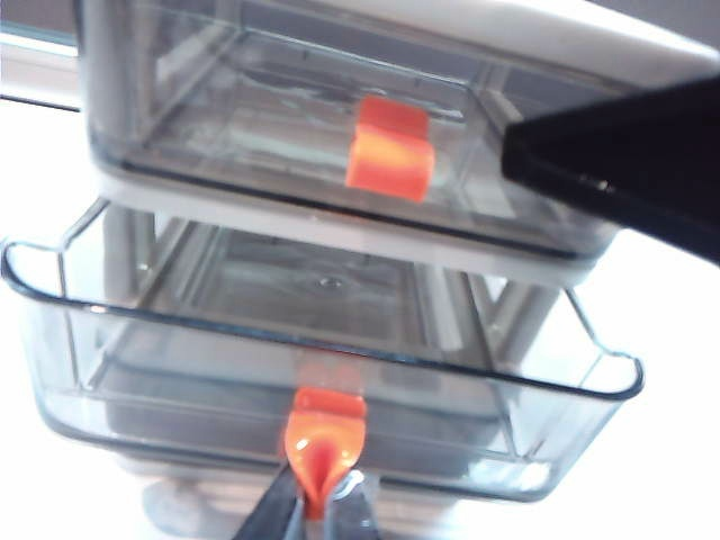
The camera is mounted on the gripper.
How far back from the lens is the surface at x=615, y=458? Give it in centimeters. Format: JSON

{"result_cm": 22.5}

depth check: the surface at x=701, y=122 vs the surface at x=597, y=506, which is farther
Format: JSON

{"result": "surface at x=597, y=506"}

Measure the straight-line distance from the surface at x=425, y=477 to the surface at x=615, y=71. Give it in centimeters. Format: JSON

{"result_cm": 14.6}

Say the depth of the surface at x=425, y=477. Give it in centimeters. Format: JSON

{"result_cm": 18.7}

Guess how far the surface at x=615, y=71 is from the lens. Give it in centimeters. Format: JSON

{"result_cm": 10.0}

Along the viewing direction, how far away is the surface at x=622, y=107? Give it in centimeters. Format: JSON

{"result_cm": 8.9}

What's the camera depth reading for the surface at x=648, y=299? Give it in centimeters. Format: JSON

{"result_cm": 35.8}

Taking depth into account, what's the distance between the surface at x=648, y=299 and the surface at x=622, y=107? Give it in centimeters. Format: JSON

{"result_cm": 31.2}

